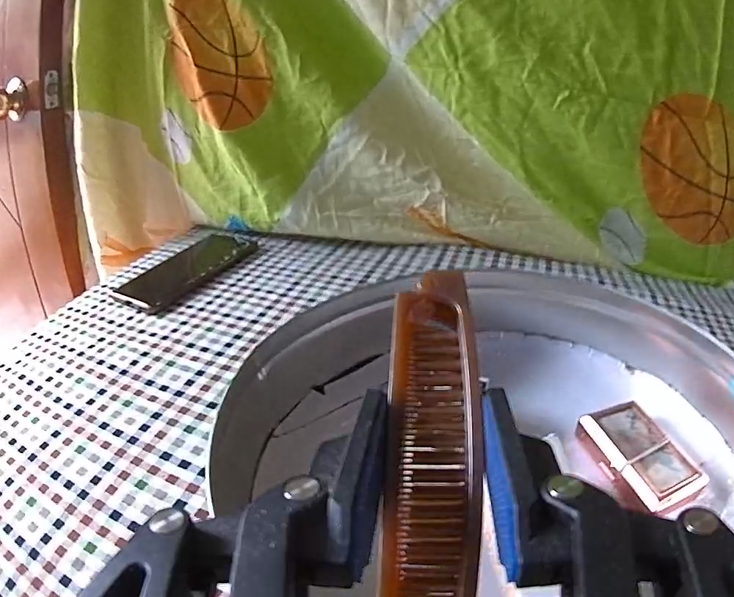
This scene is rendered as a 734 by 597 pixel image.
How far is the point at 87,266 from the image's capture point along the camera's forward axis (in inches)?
23.25

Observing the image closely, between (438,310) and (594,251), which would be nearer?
(438,310)

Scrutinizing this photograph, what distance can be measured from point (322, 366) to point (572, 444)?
0.15m

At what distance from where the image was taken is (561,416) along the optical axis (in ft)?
0.79

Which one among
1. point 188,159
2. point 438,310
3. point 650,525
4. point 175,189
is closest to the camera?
point 650,525

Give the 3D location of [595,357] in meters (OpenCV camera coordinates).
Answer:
(0.155, 0.041, 0.277)

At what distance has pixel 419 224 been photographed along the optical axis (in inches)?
18.75

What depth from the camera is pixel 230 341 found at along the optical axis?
32.9cm

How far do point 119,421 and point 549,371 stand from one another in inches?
11.10

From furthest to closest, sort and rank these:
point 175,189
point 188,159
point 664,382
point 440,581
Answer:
point 175,189
point 188,159
point 664,382
point 440,581

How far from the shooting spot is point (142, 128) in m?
0.49

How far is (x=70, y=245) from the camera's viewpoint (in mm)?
572

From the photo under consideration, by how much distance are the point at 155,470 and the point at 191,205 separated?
387 millimetres

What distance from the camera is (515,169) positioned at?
1.367 feet

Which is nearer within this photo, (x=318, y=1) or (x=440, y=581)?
(x=440, y=581)

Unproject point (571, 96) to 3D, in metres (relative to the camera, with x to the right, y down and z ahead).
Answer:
(0.183, -0.188, 0.352)

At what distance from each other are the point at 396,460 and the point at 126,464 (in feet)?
0.62

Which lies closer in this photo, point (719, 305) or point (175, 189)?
point (719, 305)

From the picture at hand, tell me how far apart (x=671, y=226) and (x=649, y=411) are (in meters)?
0.26

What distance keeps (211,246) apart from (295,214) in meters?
0.10

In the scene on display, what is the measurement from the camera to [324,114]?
43.4 cm

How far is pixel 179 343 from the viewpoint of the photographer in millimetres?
326

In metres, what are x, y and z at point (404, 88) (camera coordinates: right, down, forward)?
(0.032, -0.207, 0.409)
